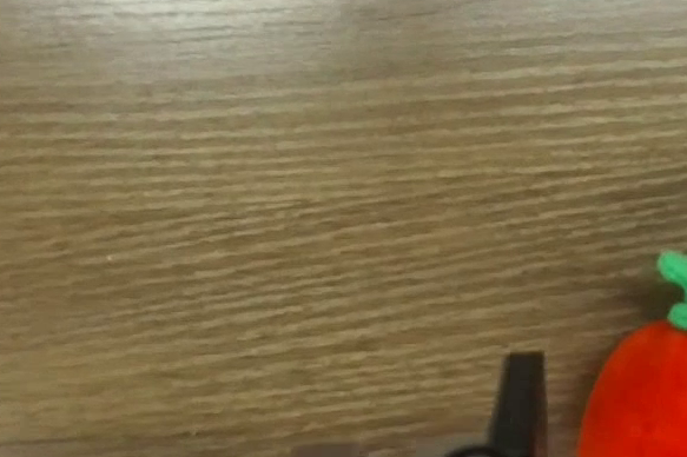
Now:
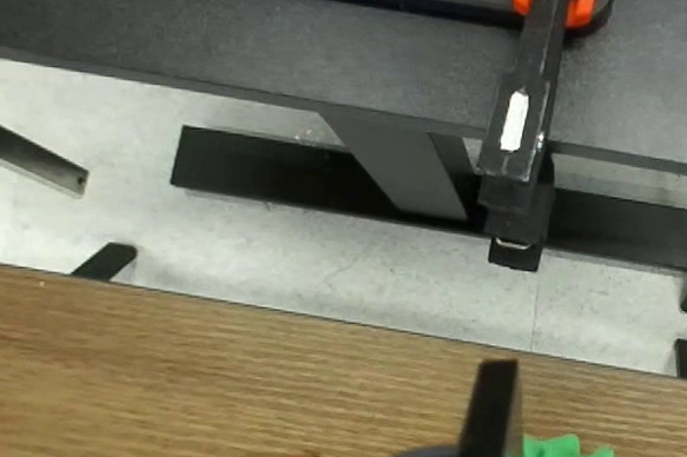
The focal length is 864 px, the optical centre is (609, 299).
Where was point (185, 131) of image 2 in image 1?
out of view
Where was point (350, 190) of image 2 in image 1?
out of view
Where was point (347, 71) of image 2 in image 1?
out of view
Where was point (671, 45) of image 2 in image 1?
out of view
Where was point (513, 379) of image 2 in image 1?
on the gripper
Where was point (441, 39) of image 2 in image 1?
out of view
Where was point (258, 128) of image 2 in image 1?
out of view
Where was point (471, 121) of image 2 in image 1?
out of view
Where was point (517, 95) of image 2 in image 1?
out of view
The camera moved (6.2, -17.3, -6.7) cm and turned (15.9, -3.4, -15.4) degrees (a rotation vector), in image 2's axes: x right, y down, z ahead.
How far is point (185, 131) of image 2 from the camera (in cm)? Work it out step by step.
In image 1: out of view, so can't triangulate
Depth ≈ 102.1 cm
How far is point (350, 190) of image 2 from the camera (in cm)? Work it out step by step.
In image 1: out of view, so can't triangulate
Depth ≈ 101.5 cm
